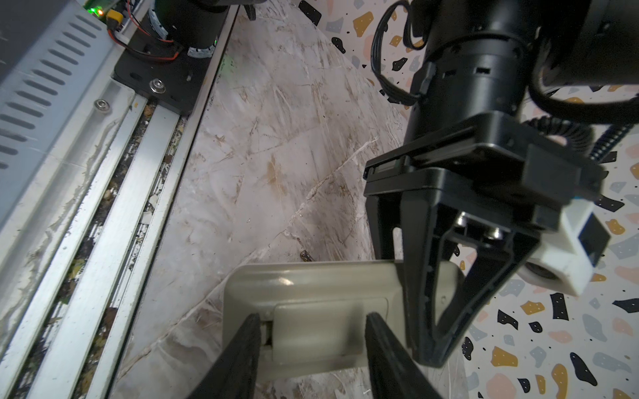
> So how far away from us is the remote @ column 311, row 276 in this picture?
Approximately 10.5 centimeters.
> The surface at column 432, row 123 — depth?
Approximately 12.2 centimeters.
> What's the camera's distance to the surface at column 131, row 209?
Approximately 20.2 centimeters.
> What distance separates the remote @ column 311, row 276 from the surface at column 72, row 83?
Approximately 26.0 centimeters.
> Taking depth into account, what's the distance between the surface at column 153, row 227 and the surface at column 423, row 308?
Approximately 22.8 centimeters.
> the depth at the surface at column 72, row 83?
Approximately 19.5 centimeters.
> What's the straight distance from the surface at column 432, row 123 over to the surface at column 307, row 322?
Approximately 11.5 centimeters.
